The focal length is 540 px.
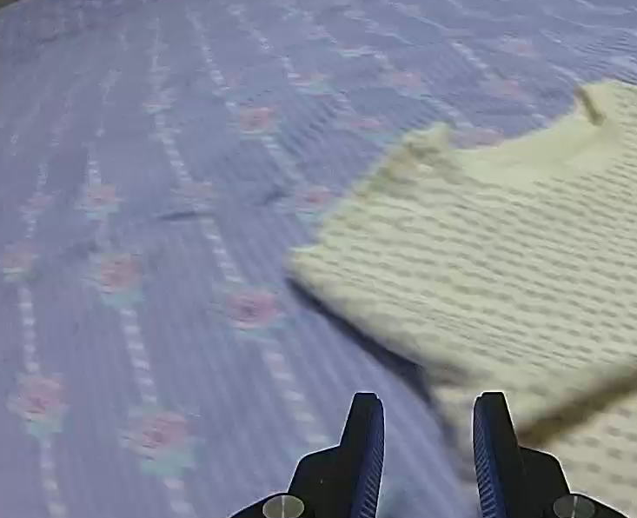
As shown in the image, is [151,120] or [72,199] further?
[151,120]

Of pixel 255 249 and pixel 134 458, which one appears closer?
pixel 134 458

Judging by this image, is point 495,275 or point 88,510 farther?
point 495,275

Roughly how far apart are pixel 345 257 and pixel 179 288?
7.2 cm

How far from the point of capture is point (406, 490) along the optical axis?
14.2cm

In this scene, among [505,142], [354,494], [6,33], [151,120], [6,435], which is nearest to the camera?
[354,494]

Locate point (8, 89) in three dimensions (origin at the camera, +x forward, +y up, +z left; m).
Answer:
(0.654, 0.240, 0.460)

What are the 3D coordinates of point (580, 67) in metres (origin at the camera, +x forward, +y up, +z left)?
(0.318, 0.134, -0.174)

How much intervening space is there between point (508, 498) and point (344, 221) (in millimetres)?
155

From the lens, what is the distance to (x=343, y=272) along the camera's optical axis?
0.20m

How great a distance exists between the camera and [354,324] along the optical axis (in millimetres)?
187

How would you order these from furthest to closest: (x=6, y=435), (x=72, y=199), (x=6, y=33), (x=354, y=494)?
(x=6, y=33) > (x=72, y=199) > (x=6, y=435) > (x=354, y=494)

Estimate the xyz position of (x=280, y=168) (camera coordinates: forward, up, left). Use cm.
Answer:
(27.3, 4.6, 2.0)

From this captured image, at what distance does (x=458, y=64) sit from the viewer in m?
0.34

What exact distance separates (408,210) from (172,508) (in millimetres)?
144

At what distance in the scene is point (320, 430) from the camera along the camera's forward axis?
0.16 m

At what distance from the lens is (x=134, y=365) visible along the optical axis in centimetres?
19.7

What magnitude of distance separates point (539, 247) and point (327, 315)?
0.09 metres

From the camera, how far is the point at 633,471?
0.12 meters

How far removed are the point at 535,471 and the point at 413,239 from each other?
0.429 feet

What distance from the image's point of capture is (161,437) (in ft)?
0.56

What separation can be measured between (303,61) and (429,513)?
335mm

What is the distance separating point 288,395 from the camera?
174mm
